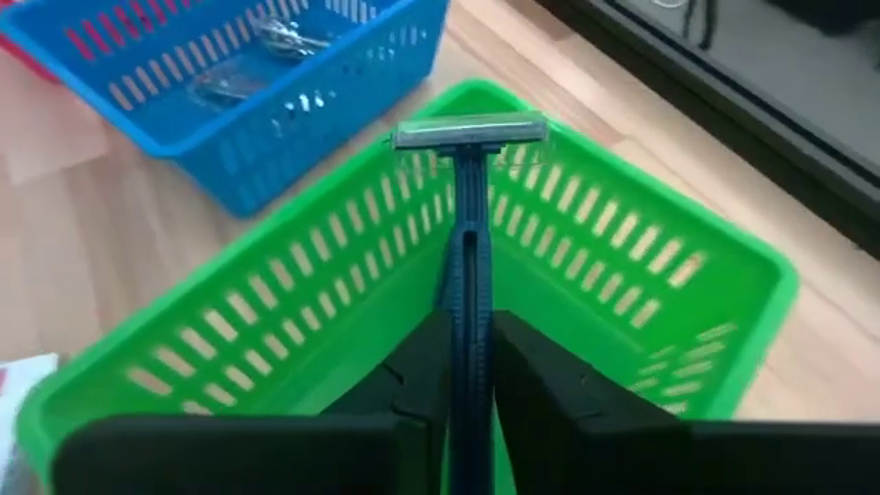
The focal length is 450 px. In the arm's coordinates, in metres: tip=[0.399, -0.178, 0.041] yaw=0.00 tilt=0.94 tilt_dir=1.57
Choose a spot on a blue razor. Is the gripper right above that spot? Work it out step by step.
Blue razor: pixel (468, 206)
Going straight down, the gripper lands at: (480, 327)
Error right in the image ~ -0.002 m
Error up in the image ~ 0.028 m
Image right, in the arm's axes = (cos(yaw), sin(yaw)) = (cos(0.00), sin(0.00)) = (1.000, 0.000)
Image up, in the arm's axes = (-sin(yaw), cos(yaw)) = (0.000, 1.000)
Move = error right * image right + error up * image up = -0.002 * (1.000, 0.000) + 0.028 * (0.000, 1.000) = (-0.002, 0.028) m
New position = tip + move = (0.399, -0.178) + (-0.002, 0.028) = (0.397, -0.150) m
Distance to move = sqrt((-0.002)**2 + 0.028**2) = 0.028 m
Lined up (within 0.02 m)? 0.028 >= 0.02, so no
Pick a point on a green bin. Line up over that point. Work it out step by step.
Green bin: pixel (646, 261)
Going straight down, the gripper lands at: (480, 327)
Error right in the image ~ 0.056 m
Error up in the image ~ 0.030 m
Image right, in the arm's axes = (cos(yaw), sin(yaw)) = (cos(0.00), sin(0.00)) = (1.000, 0.000)
Image up, in the arm's axes = (-sin(yaw), cos(yaw)) = (0.000, 1.000)
Move = error right * image right + error up * image up = 0.056 * (1.000, 0.000) + 0.030 * (0.000, 1.000) = (0.056, 0.030) m
New position = tip + move = (0.399, -0.178) + (0.056, 0.030) = (0.455, -0.148) m
Distance to move = sqrt(0.056**2 + 0.030**2) = 0.064 m
Lined up before moving (within 0.02 m)? 0.064 >= 0.02, so no
